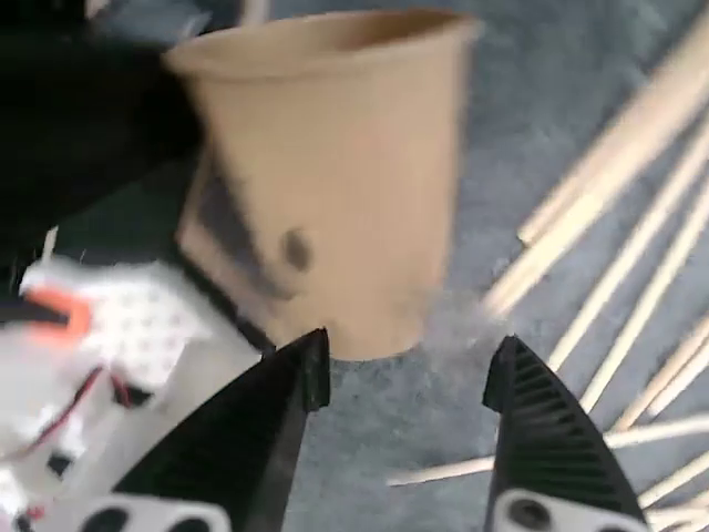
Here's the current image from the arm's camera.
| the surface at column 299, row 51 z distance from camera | 0.157 m |
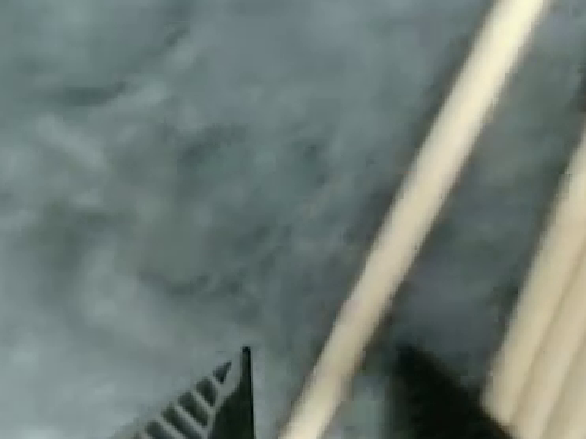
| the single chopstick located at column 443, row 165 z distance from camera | 0.112 m |
